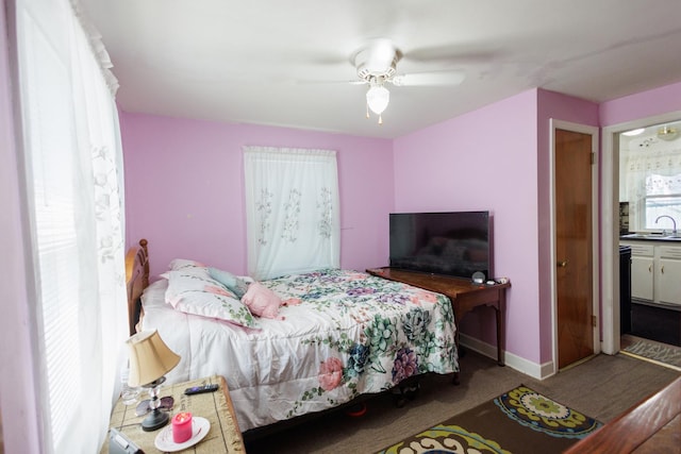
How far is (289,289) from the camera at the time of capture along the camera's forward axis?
9.40 ft

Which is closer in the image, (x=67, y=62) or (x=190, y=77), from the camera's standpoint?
(x=67, y=62)

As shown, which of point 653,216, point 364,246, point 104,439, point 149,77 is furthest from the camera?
point 653,216

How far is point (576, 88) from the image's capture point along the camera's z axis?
2.52m

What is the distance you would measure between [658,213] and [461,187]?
12.7 ft

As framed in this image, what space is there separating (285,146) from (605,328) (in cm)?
366

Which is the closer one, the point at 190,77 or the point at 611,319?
the point at 190,77

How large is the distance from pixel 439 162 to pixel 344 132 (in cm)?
116

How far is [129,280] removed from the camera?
193 cm

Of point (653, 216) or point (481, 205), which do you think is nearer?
point (481, 205)

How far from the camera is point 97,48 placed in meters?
1.40

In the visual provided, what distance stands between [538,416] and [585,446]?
6.43ft

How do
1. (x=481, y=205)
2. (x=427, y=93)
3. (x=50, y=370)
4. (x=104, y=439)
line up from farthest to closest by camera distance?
(x=481, y=205) > (x=427, y=93) > (x=104, y=439) > (x=50, y=370)

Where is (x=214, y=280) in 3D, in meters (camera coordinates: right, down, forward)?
(-0.93, 0.39, 2.29)

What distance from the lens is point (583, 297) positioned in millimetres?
2906

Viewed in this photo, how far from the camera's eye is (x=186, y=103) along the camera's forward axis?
2604mm

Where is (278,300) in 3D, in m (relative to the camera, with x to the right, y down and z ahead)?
(-0.45, 0.53, 2.27)

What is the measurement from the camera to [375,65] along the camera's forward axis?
1.81 metres

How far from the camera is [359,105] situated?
2.78m

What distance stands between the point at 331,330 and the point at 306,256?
5.46 feet

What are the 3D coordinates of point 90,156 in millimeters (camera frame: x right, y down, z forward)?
(-905, -255, 1133)

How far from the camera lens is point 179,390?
150cm

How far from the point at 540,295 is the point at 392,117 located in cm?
209
